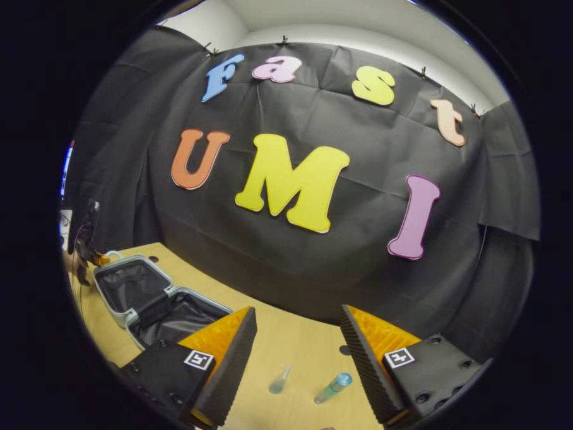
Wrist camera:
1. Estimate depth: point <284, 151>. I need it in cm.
about 76.0 cm
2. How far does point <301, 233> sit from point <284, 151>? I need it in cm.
about 35.6 cm
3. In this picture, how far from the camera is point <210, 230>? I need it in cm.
about 83.6 cm
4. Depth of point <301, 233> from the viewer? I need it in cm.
about 73.3 cm
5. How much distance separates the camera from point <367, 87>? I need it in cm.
about 68.7 cm
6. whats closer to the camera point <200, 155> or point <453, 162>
point <453, 162>
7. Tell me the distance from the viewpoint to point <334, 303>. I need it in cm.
about 70.5 cm
